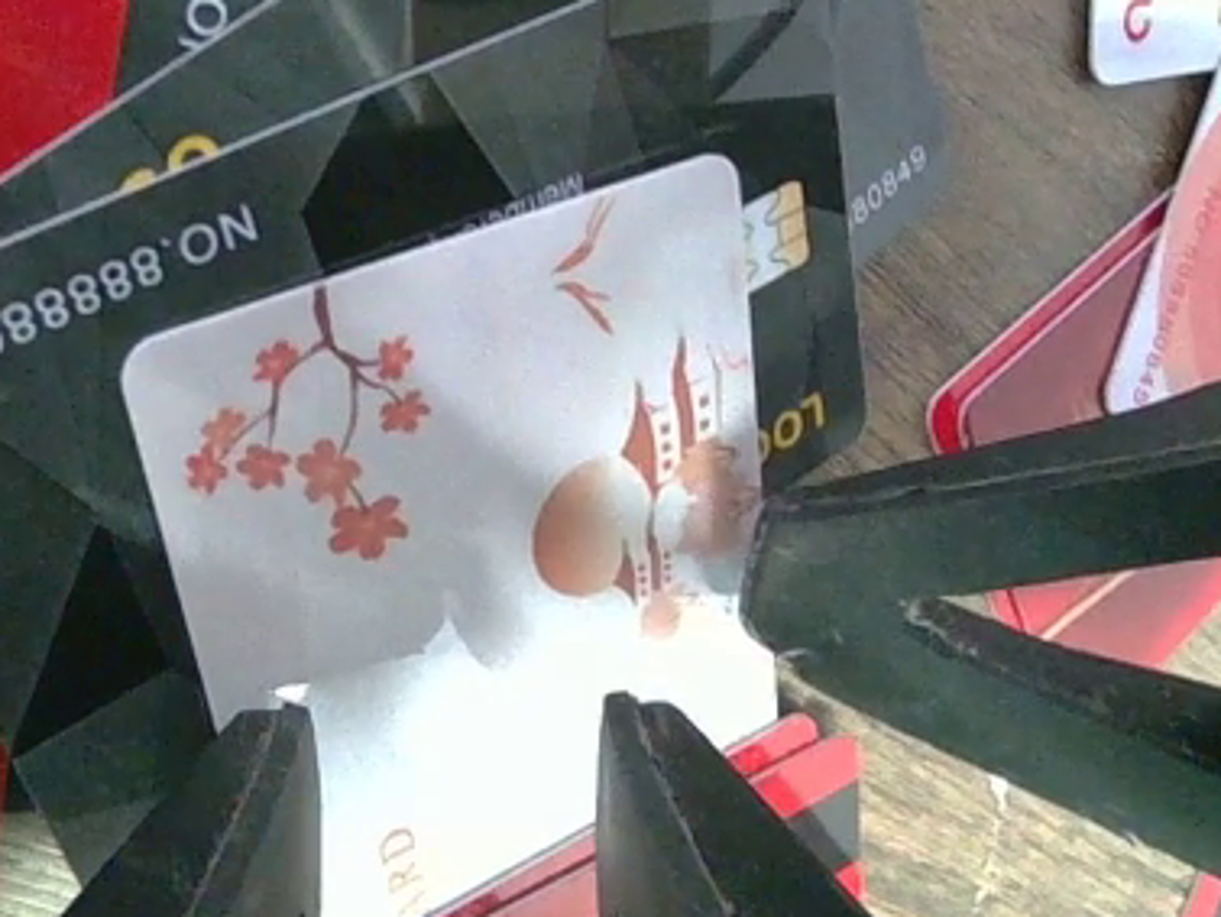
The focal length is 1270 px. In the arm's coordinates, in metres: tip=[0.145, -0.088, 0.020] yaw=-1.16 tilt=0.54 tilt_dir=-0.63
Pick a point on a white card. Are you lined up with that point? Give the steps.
White card: at (451, 474)
Going straight down, the gripper lands at: (399, 716)
Gap right in the image ≈ 0.004 m
Gap up in the image ≈ 0.020 m
Image right, in the arm's axes = (cos(yaw), sin(yaw)) = (cos(-1.16), sin(-1.16)) = (0.399, -0.917)
Image up, in the arm's axes = (-sin(yaw), cos(yaw)) = (0.917, 0.399)
Move = gap right * image right + gap up * image up = 0.004 * (0.399, -0.917) + 0.020 * (0.917, 0.399) = (0.020, 0.004) m
Goal = tip + move = (0.145, -0.088) + (0.020, 0.004) = (0.165, -0.084) m
Length of the move = sqrt(0.020^2 + 0.004^2) = 0.02040 m
Lined up (within 0.02 m)? 0.02040 >= 0.02, so no
